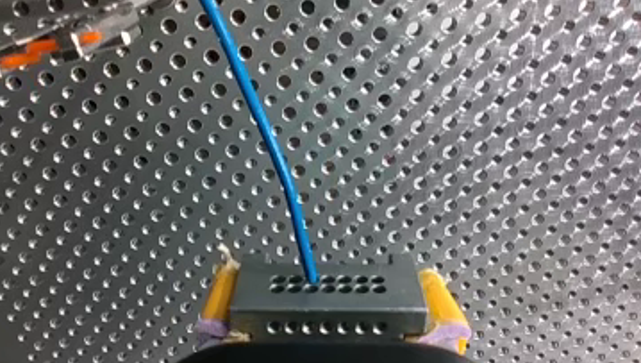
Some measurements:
1. What's the z-distance of the surface at (320, 174) from the camera? Roughly is fine.
approx. 14 in
2. Tell me how far it is between the surface at (31, 278) and the surface at (447, 236). Roughly is fine.
approx. 12 in
3. Looking at this photo, what's the depth of the surface at (47, 201)? Roughly is fine.
approx. 14 in
